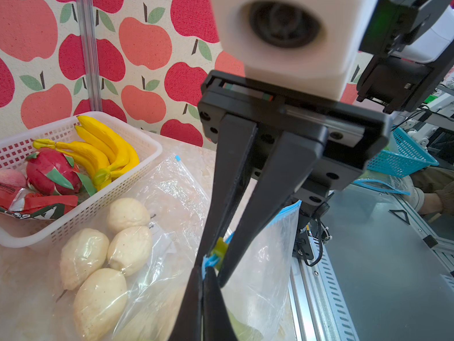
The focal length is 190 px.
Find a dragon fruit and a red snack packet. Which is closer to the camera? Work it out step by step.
Dragon fruit: at (51, 173), depth ≈ 40.0 cm
Red snack packet: at (9, 200), depth ≈ 29.1 cm
Depths: 29.1 < 40.0
Closer to the camera: red snack packet
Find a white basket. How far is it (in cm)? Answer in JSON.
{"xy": [38, 234], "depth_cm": 28.7}
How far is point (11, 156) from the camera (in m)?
0.43
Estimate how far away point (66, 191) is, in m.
0.42
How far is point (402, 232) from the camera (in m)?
0.64
